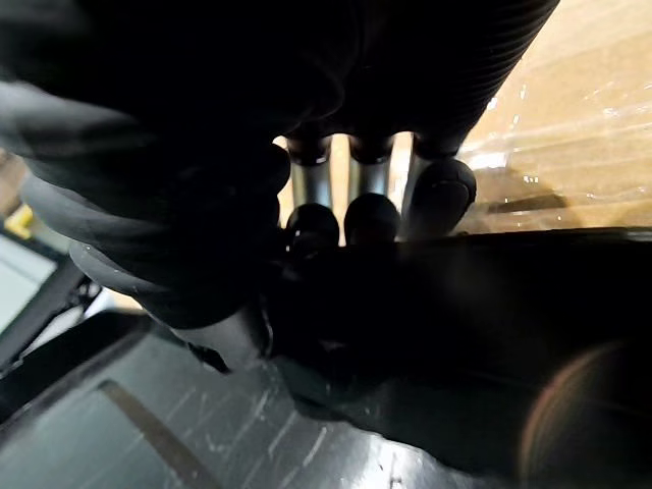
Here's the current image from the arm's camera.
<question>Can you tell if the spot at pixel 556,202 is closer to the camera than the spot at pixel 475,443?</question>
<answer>no</answer>
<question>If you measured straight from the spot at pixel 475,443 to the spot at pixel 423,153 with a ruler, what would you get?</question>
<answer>101 mm</answer>
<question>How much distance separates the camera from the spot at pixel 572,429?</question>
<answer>64 mm</answer>
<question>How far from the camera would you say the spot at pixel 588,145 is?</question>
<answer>137 mm</answer>
